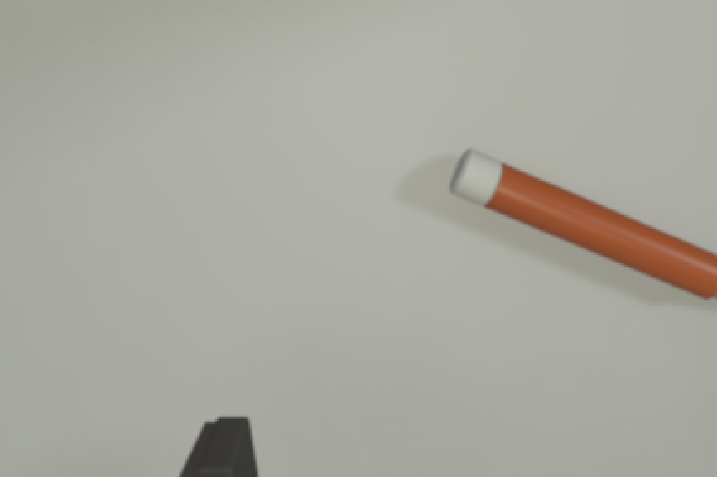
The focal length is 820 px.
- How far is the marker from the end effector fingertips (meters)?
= 0.109
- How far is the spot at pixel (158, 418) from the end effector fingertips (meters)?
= 0.155
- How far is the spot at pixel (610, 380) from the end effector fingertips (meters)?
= 0.129
